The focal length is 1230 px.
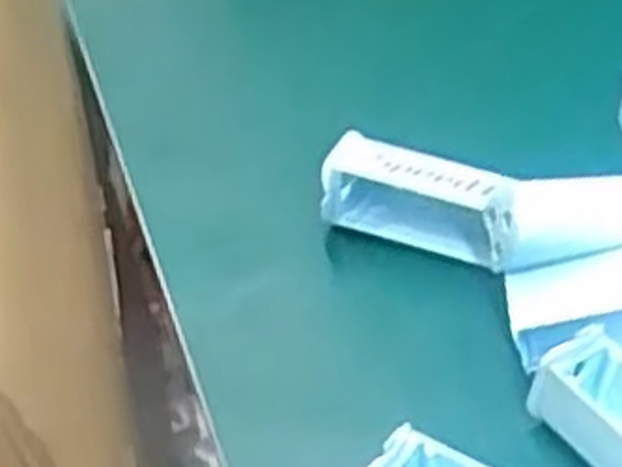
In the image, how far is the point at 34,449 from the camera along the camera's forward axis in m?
0.334

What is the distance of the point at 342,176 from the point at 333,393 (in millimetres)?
82

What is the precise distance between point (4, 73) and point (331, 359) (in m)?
0.154

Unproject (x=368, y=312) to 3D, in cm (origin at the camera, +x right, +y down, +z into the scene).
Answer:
(2.2, 3.0, 46.4)

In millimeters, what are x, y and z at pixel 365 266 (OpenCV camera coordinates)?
(21, 13, 472)

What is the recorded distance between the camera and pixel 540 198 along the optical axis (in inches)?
16.05

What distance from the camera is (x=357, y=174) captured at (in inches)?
18.13

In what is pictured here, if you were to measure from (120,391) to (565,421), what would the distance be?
182mm

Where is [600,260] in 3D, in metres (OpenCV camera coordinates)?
(0.099, 0.009, 0.415)

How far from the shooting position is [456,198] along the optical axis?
1.489 ft

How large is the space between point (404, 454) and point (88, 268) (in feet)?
0.553

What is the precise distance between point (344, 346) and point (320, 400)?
2.3cm

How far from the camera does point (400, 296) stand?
1.508ft

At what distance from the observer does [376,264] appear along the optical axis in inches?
18.52

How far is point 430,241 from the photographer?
18.15 inches

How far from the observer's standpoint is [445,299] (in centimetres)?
44.7

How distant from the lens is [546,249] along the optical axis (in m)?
0.413
